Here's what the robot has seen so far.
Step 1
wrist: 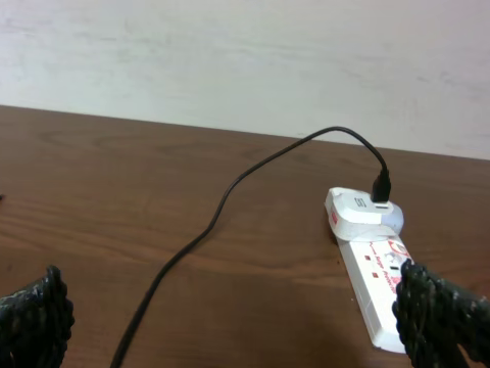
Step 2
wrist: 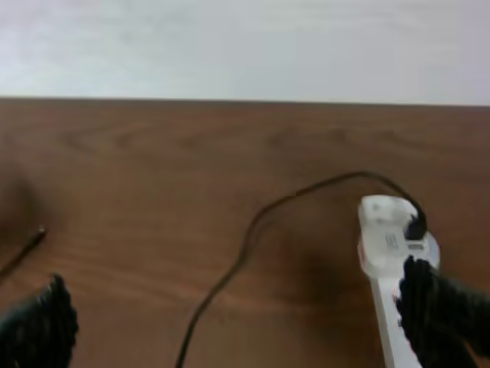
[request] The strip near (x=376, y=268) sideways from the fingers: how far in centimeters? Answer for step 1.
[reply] right 13.7 cm
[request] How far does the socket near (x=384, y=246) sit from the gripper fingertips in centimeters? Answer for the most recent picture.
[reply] roughly 27.0 cm
